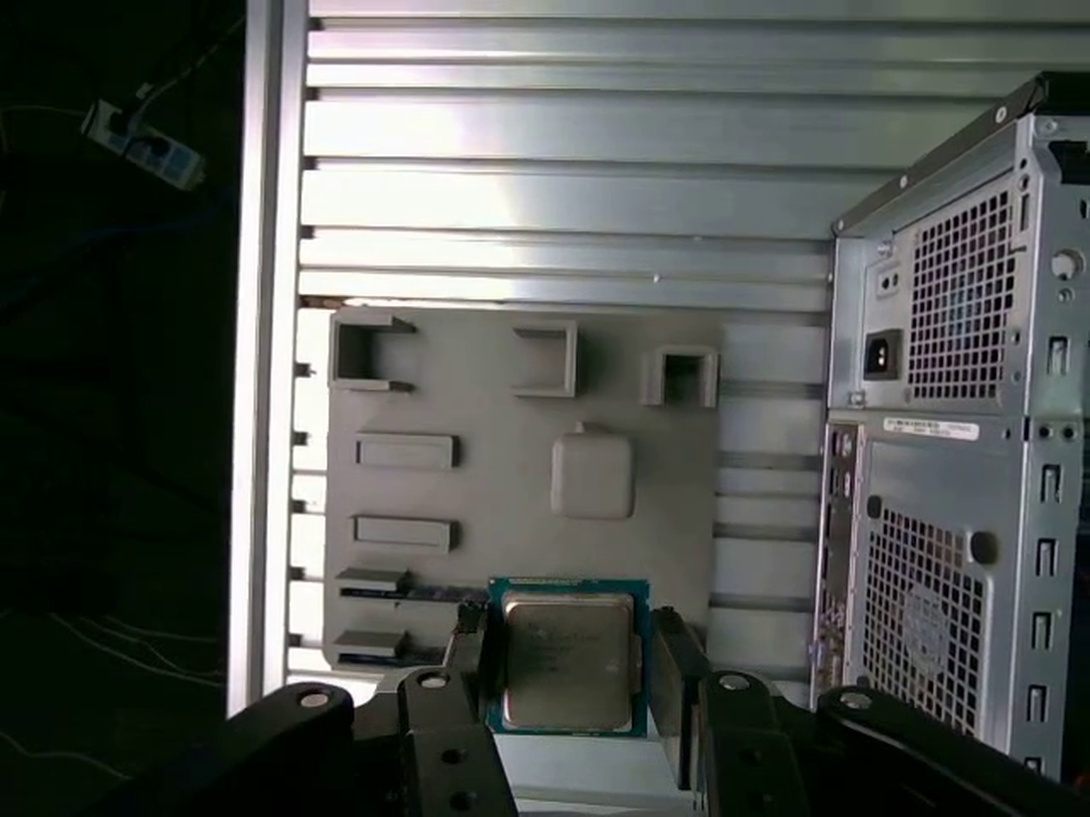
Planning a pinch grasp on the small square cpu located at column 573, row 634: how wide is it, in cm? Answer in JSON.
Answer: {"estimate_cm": 3}
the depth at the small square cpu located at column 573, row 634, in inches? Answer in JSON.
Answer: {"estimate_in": 6}
